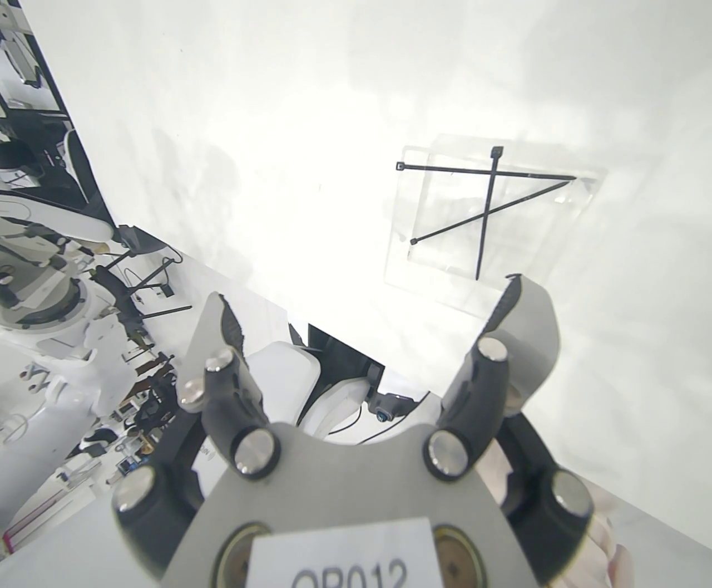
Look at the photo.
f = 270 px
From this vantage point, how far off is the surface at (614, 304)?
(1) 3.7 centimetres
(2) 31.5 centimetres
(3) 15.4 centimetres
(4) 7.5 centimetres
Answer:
3
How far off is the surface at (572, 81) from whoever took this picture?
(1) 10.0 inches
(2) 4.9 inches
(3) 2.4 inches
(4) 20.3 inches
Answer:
2
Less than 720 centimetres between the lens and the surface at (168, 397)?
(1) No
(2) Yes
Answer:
2
